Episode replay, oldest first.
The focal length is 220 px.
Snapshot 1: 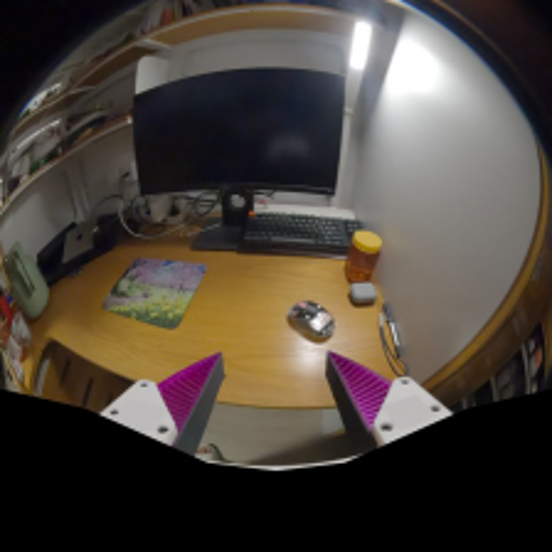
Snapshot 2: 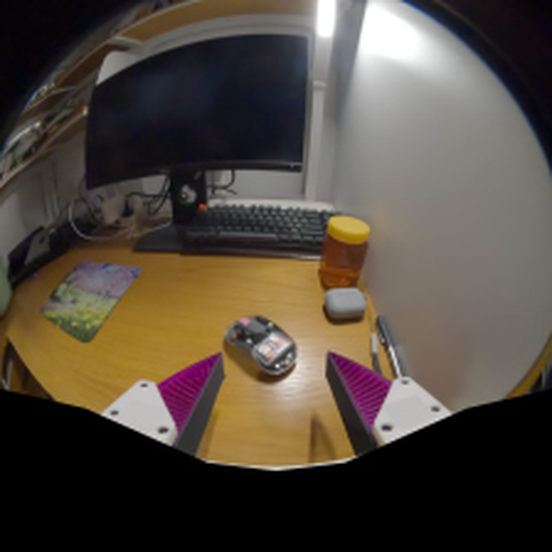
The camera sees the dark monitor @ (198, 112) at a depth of 12 in.
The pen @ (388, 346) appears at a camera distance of 11 in.
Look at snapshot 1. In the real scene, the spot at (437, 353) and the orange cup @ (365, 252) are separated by 11 in, point to point.
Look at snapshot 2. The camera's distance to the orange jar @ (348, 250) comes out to 13 in.
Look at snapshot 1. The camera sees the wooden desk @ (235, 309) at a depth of 18 in.
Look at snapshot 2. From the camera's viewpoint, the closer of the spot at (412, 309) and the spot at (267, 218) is the spot at (412, 309).
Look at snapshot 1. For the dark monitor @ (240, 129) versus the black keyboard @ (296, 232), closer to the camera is the dark monitor.
